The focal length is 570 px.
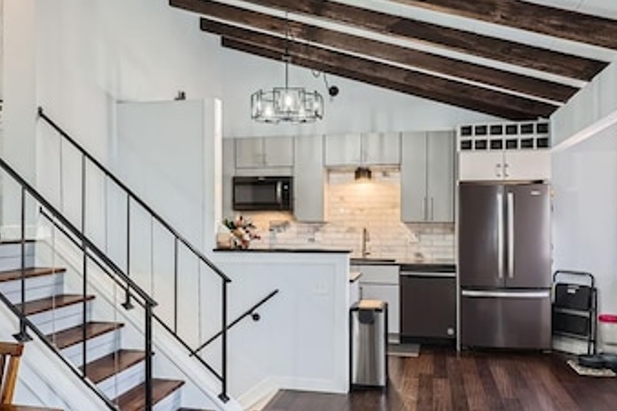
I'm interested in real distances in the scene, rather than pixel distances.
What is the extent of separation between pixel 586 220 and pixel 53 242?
5.51 meters

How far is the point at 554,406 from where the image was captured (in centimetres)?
444

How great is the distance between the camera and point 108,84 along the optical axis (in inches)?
200

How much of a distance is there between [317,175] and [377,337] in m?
2.77

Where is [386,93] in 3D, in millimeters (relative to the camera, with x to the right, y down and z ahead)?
(969, -1383, 7202)

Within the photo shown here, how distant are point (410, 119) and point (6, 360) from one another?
5689mm

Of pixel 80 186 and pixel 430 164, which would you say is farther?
pixel 430 164

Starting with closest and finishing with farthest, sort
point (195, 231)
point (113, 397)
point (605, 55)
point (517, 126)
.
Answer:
1. point (113, 397)
2. point (605, 55)
3. point (195, 231)
4. point (517, 126)

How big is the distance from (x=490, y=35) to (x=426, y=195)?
2.62 meters

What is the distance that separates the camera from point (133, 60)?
18.0 ft

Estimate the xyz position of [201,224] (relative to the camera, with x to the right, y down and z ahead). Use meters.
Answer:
(-0.92, 0.17, 4.90)

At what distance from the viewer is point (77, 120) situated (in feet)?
15.2

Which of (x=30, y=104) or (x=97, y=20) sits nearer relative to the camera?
(x=30, y=104)

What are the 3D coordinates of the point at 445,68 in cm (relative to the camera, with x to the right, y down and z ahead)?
(126, -126, 536)

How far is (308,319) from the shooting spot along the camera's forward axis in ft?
15.8

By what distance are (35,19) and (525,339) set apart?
5531 mm

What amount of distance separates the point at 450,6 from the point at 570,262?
400 cm

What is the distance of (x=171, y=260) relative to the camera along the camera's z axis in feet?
16.3

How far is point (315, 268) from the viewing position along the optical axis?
482cm

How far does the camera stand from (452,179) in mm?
6768

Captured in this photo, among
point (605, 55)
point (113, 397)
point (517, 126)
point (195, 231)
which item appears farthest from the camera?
point (517, 126)

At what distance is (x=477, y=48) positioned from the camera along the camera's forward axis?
4.51m

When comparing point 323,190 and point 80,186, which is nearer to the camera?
point 80,186
